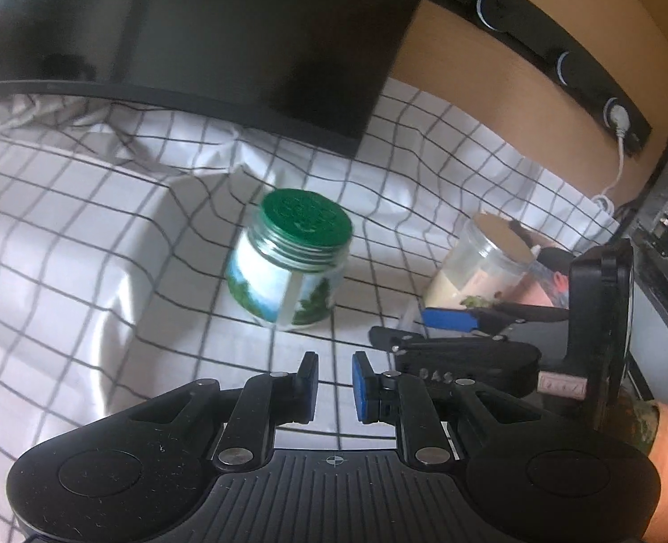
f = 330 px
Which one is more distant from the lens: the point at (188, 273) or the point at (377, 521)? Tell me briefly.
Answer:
The point at (188, 273).
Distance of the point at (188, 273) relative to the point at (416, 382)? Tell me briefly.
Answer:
Somewhere around 0.205 meters.
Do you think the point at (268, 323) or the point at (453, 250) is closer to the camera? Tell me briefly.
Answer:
Looks like the point at (268, 323).
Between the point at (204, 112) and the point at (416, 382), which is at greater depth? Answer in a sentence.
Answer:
My answer is the point at (204, 112).
